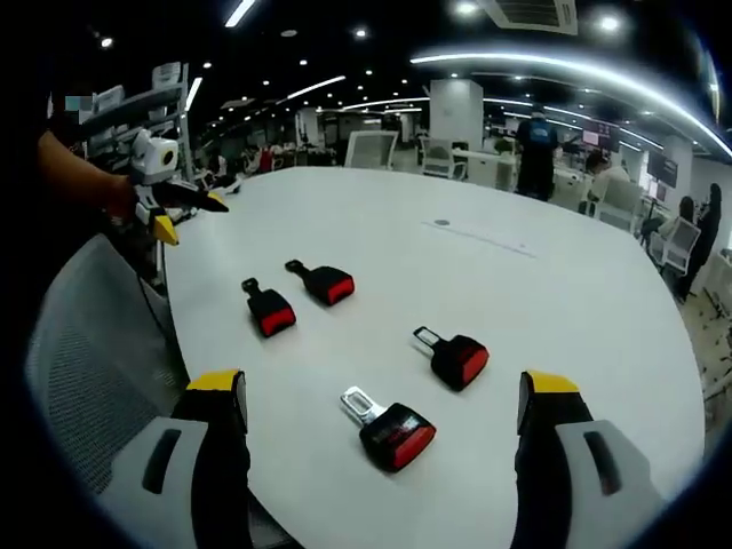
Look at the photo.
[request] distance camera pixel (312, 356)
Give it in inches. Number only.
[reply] 10.3
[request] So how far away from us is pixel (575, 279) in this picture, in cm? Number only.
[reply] 34.9
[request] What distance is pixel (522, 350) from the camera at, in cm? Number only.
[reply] 24.0
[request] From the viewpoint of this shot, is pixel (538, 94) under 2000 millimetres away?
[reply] No
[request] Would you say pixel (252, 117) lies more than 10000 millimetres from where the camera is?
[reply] No
